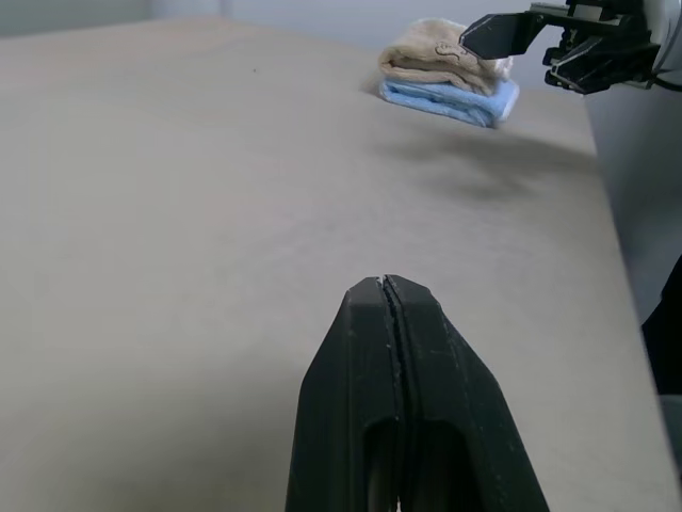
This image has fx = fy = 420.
(1) How far does the camera sit from the spot at (195, 329)?
(A) 29 centimetres
(B) 20 centimetres
Solution: B
(2) Give the depth of the spot at (363, 324) relative to the camera.
(A) 13 centimetres
(B) 4 centimetres
(C) 24 centimetres
(D) 7 centimetres
Solution: D
(3) I need the depth offset of the spot at (416, 82) relative to the spot at (355, 292), please.
(A) 44 centimetres
(B) 97 centimetres
Solution: A
